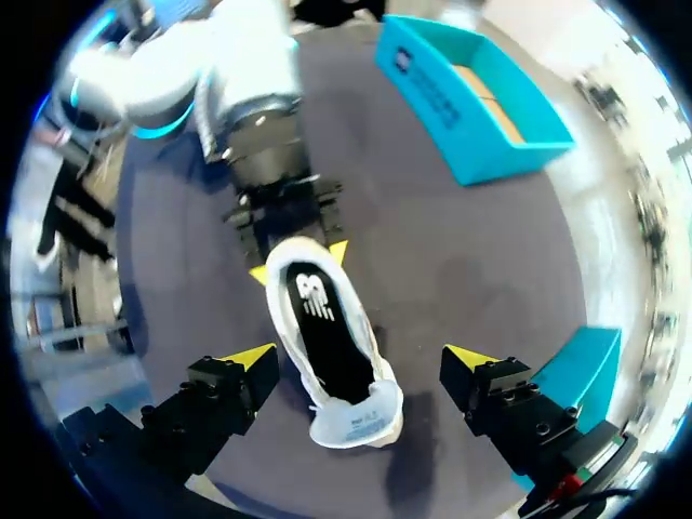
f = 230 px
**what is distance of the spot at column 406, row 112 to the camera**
13.8 inches

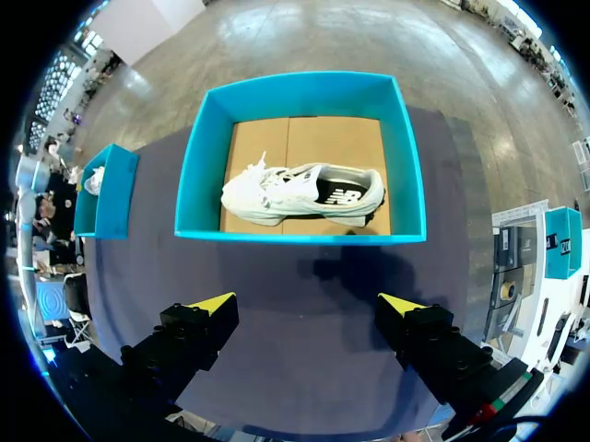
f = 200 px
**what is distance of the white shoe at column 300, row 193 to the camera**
10.2 inches

